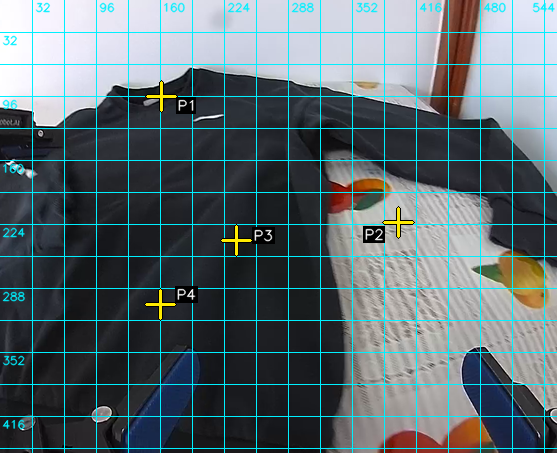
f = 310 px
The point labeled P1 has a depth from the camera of 0.558 m.
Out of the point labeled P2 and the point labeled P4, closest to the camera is the point labeled P4.
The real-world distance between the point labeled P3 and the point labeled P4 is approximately 0.075 m.
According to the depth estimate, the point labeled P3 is 0.236 m from the camera.
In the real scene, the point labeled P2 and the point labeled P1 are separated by 0.523 m, point to point.
